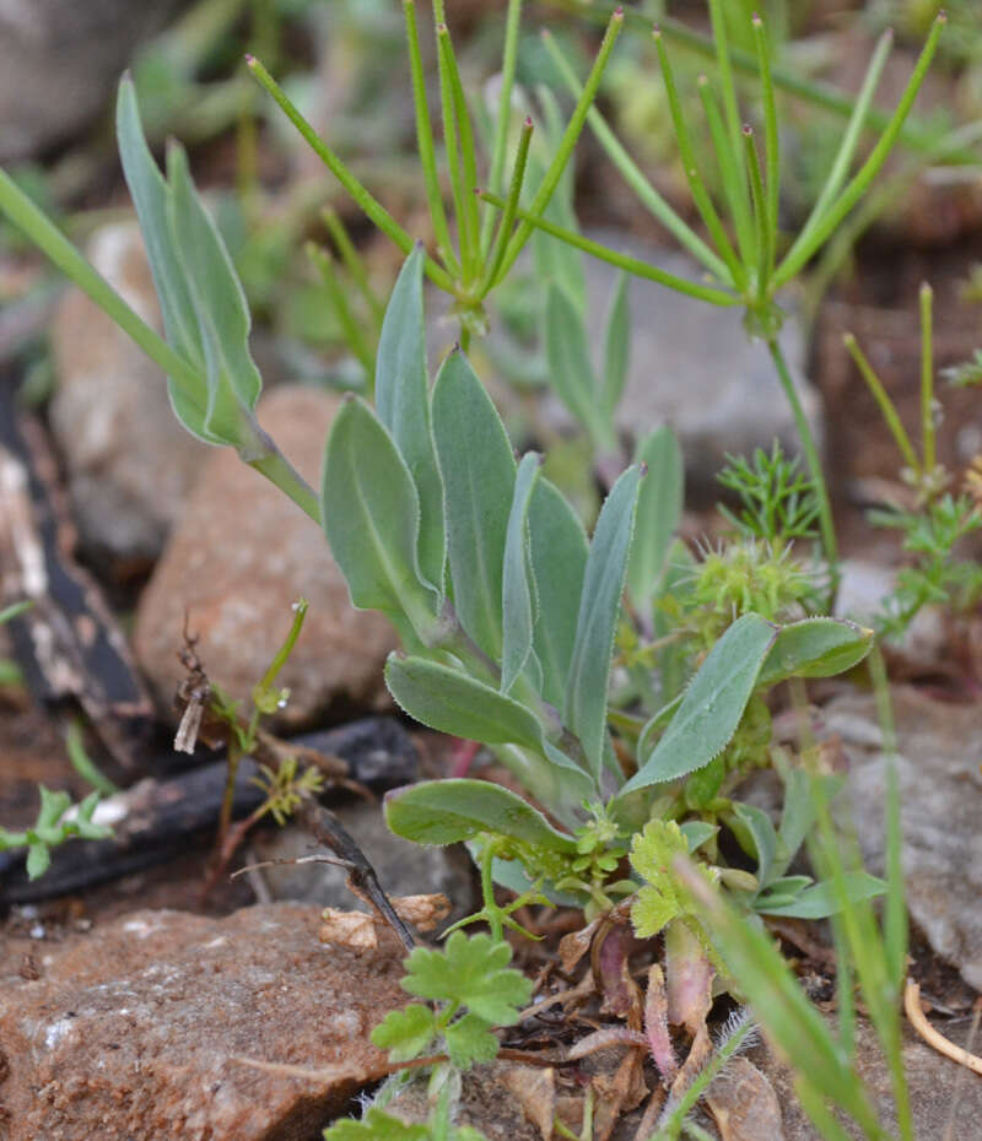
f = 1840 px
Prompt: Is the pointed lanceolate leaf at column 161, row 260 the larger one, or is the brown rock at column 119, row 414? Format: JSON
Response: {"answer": "brown rock"}

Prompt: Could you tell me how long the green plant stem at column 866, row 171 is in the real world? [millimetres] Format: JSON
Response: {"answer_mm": 47}

